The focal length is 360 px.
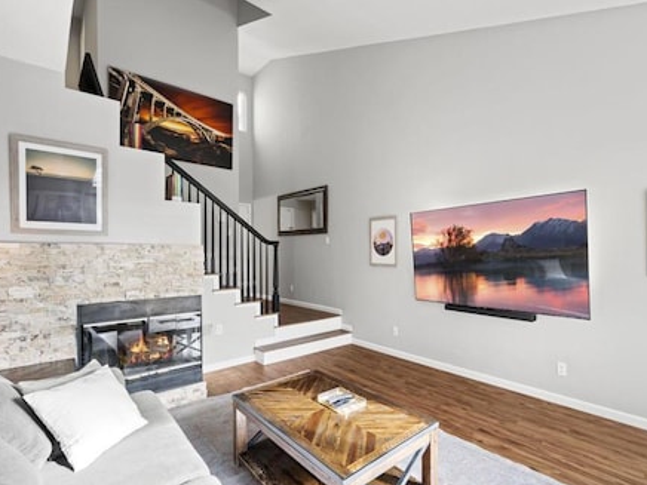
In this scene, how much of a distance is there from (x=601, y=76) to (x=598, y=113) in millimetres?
293

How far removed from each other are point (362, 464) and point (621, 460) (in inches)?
76.0

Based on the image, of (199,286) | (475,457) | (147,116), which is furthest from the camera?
(147,116)

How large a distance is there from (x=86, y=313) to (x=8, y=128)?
1.55 m

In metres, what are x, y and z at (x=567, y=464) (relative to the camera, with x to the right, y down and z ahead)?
(1.59, 1.45, 2.08)

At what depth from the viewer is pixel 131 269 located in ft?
12.3

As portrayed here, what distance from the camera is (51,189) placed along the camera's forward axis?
3.45 m

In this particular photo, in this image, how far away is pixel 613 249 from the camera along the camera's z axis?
2.57 meters

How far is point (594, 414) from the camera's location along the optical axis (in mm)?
2649

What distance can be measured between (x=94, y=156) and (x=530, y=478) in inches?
165

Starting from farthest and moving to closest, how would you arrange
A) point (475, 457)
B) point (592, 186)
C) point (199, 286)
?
point (199, 286) > point (592, 186) > point (475, 457)

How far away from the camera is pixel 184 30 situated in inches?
206

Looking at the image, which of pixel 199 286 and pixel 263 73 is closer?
pixel 199 286

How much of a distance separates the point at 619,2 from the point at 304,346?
4592 mm

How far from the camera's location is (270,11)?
14.3 feet

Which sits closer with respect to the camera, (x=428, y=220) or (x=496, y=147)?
(x=496, y=147)

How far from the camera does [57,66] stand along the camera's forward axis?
148 inches

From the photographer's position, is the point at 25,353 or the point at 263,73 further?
the point at 263,73

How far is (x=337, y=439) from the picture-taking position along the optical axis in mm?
1751

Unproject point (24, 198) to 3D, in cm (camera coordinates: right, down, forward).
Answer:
(-232, -34, 335)

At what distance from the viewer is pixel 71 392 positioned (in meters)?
1.95

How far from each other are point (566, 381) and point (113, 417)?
328cm

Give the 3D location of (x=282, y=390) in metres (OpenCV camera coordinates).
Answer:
(-0.24, 0.97, 2.39)
